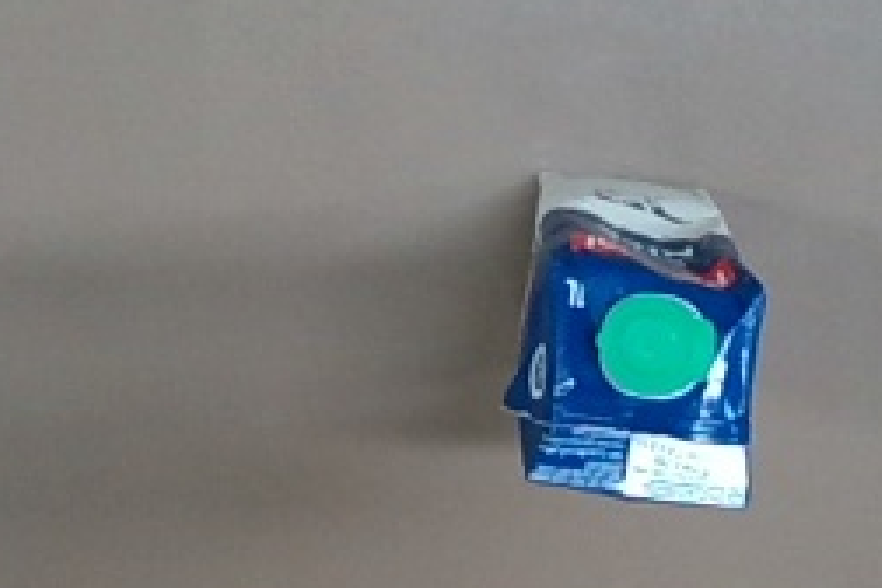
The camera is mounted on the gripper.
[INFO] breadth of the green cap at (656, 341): 0.03 meters.
